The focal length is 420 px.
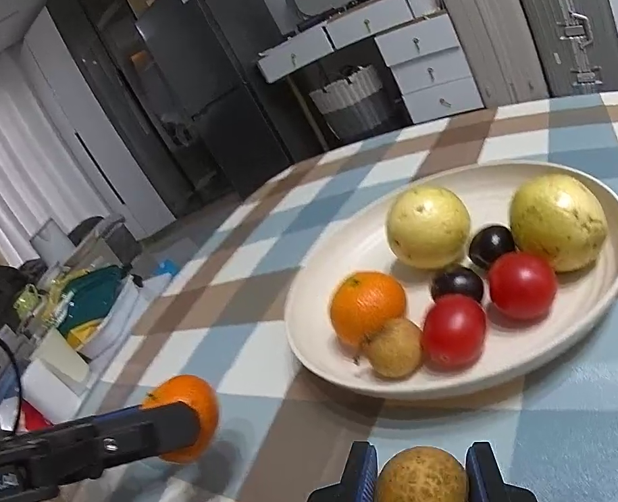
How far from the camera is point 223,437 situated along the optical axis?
226mm

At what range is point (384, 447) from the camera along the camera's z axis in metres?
0.161

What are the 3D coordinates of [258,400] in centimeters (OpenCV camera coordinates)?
(-3.3, 8.6, 23.5)

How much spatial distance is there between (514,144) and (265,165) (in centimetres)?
233.3

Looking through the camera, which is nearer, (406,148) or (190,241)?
(406,148)

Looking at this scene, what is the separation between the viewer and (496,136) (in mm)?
395

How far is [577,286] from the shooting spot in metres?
0.170

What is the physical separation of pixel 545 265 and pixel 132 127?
3483 mm

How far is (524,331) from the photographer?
16.6 cm

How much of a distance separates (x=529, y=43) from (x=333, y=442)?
1.864 meters

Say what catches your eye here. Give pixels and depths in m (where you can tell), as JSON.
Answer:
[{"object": "small brown speckled fruit", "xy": [421, 494], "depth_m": 0.089}, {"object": "plate", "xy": [615, 265]}]

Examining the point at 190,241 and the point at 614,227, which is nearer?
the point at 614,227

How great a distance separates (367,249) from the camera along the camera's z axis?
0.292m

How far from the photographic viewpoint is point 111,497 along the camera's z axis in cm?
24.3

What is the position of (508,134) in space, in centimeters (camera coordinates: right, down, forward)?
(19.5, -13.1, 38.6)

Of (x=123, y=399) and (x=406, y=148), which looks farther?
(x=406, y=148)

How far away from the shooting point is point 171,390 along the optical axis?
6.62 inches

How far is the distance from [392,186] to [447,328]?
0.840ft
